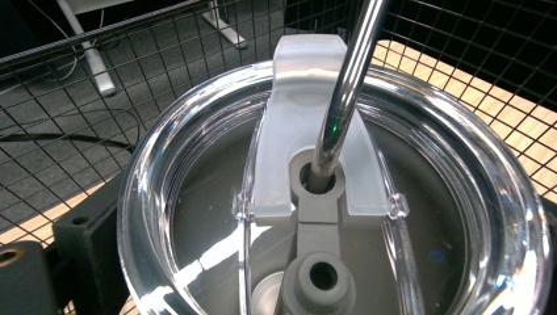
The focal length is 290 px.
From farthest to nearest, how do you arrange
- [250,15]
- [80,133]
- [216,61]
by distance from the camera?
1. [250,15]
2. [216,61]
3. [80,133]

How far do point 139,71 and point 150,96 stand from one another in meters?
0.224

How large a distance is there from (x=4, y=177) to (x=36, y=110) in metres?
0.381

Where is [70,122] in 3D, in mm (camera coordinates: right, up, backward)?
(-919, 155, -1247)

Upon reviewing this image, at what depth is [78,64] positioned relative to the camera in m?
1.503

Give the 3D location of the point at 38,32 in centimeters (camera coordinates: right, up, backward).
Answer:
(-122.6, 64.3, -144.8)

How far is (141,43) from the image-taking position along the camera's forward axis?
5.310 feet

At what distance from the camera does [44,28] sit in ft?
4.763

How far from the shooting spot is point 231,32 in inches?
65.19

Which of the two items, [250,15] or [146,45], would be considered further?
[250,15]

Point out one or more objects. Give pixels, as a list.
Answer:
- clear lid (197, 151)
- metal straw (346, 79)

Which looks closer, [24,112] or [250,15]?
[24,112]

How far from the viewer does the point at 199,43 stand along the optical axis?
5.239ft

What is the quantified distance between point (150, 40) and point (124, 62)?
23.4cm

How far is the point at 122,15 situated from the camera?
5.635 feet

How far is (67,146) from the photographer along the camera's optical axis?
117.2cm

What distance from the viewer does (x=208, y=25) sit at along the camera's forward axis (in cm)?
174.5

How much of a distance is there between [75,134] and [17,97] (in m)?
0.463
